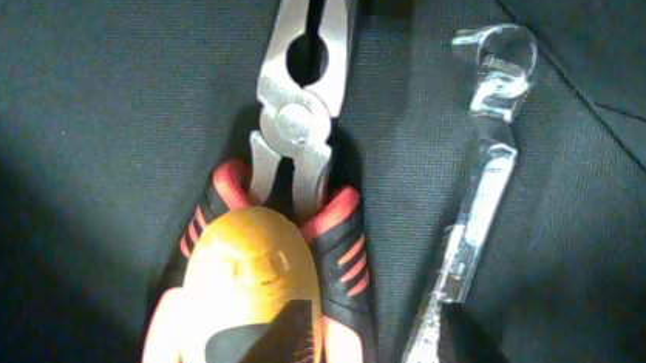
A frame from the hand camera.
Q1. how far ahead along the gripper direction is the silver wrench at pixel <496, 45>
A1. 0.044 meters.

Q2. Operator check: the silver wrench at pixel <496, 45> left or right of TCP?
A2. Right.

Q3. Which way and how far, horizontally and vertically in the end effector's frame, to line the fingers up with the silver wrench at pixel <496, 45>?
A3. Right: 0.028 meters, up: 0.043 meters.

